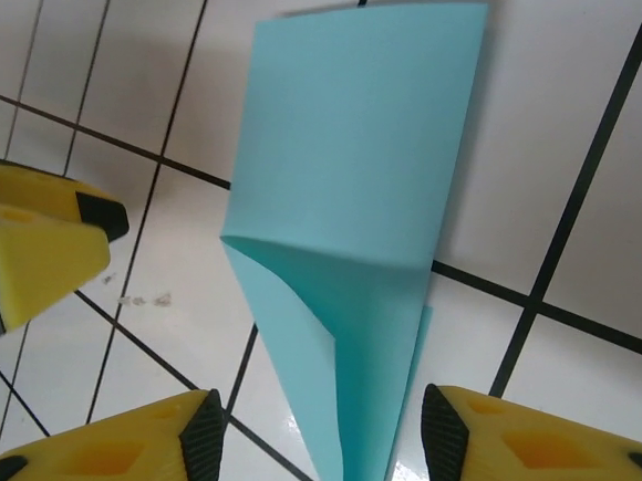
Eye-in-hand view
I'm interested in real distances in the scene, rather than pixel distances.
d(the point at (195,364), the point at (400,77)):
16.1 cm
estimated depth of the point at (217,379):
20.5 cm
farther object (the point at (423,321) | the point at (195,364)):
The point at (195,364)
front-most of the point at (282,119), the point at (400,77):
The point at (400,77)
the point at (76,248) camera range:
14.8 cm
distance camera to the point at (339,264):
17.4 cm
